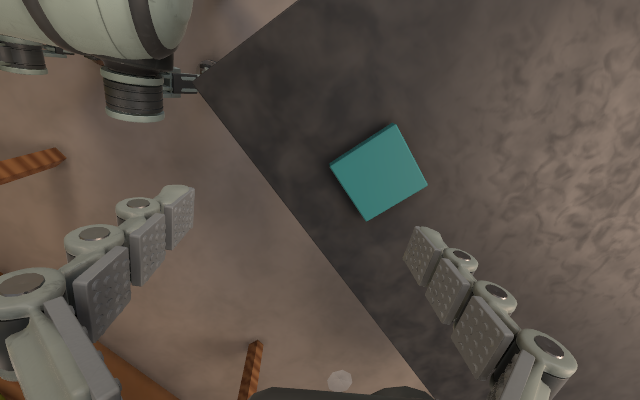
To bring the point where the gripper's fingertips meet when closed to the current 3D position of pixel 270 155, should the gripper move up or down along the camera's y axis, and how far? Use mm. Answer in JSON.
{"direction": "up", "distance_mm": 65}

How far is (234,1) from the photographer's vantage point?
878 millimetres

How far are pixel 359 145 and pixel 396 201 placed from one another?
3.24 inches

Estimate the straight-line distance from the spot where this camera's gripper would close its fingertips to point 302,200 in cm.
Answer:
19.4

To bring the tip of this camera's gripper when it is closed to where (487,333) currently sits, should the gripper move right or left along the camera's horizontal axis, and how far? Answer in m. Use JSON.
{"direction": "right", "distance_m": 0.064}

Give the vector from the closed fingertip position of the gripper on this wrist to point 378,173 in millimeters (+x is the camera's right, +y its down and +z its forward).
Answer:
(75, -44, 170)

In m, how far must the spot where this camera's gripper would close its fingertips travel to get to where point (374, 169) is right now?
0.188

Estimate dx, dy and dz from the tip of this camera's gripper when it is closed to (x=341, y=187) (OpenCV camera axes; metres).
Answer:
(0.033, -0.029, 0.189)

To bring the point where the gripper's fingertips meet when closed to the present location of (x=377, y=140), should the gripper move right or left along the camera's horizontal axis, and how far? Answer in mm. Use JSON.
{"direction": "right", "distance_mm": 70}

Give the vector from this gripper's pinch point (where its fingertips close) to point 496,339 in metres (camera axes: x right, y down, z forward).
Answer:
(0.064, 0.031, -0.059)

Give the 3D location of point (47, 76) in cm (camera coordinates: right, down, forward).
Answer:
(-91.3, -41.4, 92.8)

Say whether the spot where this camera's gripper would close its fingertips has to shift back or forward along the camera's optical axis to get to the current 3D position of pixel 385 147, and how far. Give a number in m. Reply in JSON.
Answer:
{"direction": "forward", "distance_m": 0.159}

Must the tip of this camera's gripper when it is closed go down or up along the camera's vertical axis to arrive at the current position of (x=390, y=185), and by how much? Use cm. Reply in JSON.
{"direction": "up", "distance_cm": 3.1}

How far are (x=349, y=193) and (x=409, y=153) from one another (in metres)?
0.081

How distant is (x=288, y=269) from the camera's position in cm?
128.2

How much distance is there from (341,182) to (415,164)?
3.43 inches

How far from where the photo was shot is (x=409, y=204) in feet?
1.156

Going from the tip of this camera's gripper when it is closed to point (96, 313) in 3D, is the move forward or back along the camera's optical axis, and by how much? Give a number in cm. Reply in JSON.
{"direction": "back", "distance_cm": 7.2}

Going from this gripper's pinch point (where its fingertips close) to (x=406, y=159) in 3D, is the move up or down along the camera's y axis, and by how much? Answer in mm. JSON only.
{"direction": "up", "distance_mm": 60}

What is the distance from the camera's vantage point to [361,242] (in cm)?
37.0
